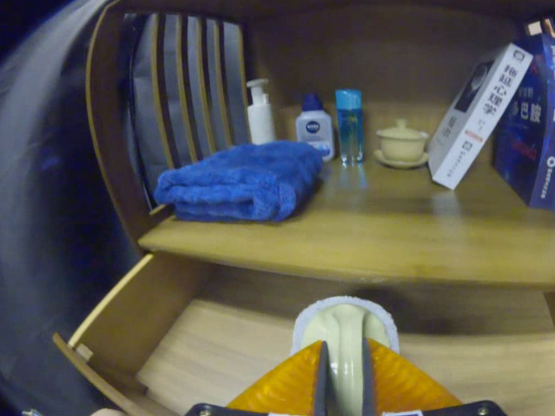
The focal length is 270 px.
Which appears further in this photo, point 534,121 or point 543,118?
point 534,121

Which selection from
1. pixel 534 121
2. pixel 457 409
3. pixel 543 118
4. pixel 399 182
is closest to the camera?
pixel 457 409

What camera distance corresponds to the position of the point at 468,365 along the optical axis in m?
0.171

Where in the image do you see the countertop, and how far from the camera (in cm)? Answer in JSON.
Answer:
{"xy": [405, 243], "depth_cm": 20.9}

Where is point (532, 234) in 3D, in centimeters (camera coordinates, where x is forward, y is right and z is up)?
(17.6, 24.3, -2.1)

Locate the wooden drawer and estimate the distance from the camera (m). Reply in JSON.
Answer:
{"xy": [207, 351], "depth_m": 0.274}

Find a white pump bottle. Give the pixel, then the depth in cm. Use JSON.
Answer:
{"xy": [260, 113], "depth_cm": 44.2}

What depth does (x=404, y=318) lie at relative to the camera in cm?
25.5

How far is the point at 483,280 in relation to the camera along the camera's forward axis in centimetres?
14.8

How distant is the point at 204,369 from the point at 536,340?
0.385 m

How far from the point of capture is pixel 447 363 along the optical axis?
184 mm

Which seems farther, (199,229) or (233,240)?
(199,229)

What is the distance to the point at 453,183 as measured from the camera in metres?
0.285

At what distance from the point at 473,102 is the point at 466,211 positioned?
16.3 cm

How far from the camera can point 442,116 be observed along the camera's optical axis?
1.264 ft

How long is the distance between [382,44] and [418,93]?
12.6cm

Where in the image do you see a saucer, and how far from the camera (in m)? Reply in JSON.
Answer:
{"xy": [400, 164], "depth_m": 0.361}

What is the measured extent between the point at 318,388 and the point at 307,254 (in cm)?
14.6

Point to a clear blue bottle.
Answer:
(349,126)

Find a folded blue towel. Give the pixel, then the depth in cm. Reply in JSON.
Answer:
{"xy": [240, 182], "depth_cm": 27.1}

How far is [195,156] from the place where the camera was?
394 mm

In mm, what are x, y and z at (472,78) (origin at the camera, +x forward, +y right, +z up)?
(294, 276, 251)

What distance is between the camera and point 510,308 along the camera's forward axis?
211 millimetres
